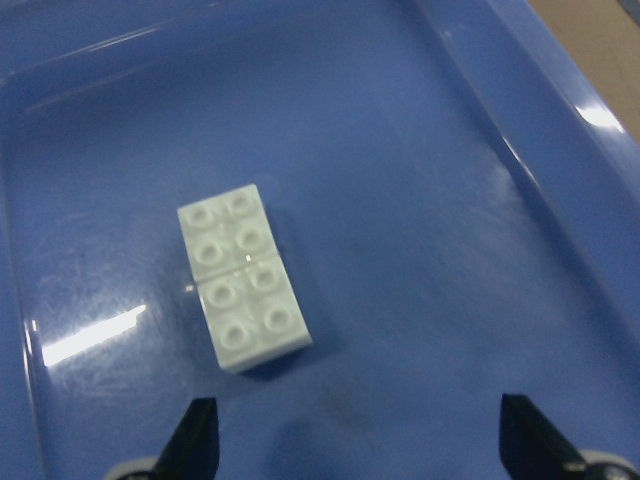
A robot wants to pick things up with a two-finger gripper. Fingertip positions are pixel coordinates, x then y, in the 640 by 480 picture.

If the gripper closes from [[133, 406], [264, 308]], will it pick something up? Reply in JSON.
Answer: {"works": false, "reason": "finger_hits_object"}

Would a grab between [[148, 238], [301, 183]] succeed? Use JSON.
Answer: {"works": true}

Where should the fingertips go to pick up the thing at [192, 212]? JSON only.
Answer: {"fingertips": [[181, 305], [310, 256]]}

